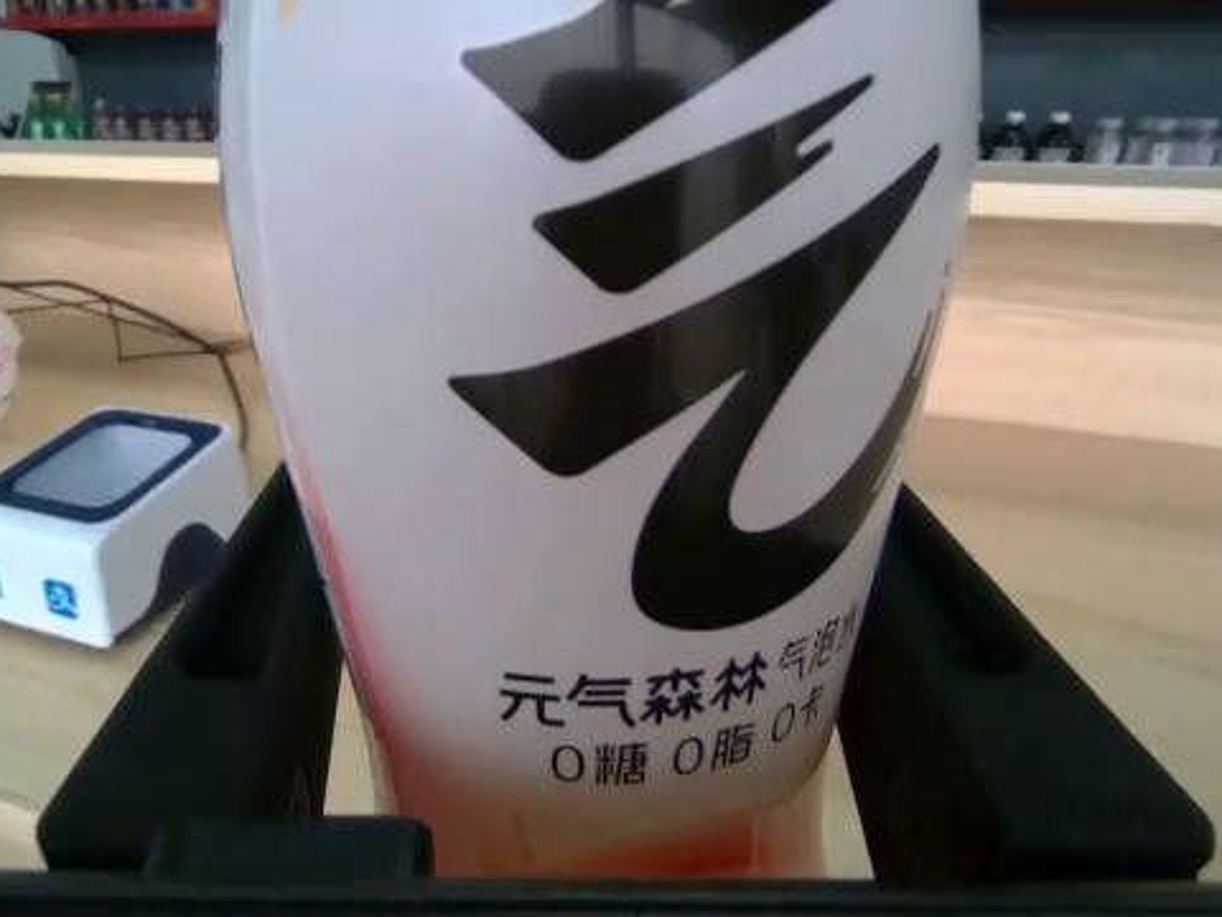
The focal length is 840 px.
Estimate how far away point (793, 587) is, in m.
0.07
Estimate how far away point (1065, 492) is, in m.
0.42
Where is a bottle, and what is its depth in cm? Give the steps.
Location: (599, 531)
Opposite edges: (281, 438), (905, 438)
Size in pixels = 905 - 281 = 624 px
Physical size ≈ 5.4 cm
Depth = focal length * physical size / size in pixels = 840 * 5.4 / 624 = 7.3 cm
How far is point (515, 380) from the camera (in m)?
0.06
